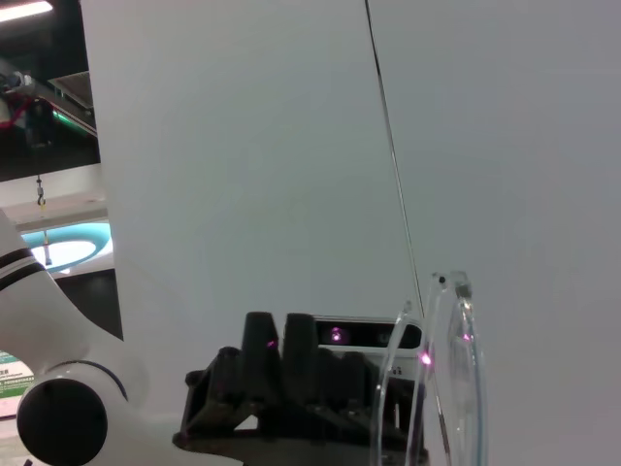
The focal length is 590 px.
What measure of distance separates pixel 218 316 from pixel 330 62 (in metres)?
0.356

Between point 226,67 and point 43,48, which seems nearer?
point 226,67

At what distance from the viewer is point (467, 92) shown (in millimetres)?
725

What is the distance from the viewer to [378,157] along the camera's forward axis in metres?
0.737

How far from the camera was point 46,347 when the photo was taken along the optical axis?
1.442 feet

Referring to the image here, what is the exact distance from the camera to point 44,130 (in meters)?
4.745

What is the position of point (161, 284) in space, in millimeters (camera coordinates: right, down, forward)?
(-204, 66, 772)

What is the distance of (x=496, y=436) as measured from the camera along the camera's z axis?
697mm

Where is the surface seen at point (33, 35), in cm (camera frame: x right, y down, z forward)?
(-192.0, -135.0, 401.9)

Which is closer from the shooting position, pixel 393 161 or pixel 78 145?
pixel 393 161

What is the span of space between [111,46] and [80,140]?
423.2 centimetres

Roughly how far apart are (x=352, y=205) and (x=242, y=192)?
0.145 metres

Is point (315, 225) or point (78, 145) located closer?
point (315, 225)

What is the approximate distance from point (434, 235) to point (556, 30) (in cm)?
28.7

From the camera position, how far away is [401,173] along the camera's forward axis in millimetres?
732

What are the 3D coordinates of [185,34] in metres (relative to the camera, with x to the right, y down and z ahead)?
(-0.174, -0.266, 0.787)

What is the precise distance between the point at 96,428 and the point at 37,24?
419.5 centimetres

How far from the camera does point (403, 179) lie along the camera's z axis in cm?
73.1

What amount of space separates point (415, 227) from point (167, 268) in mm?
326

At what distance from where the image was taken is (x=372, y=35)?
748 millimetres

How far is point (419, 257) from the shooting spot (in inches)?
28.44
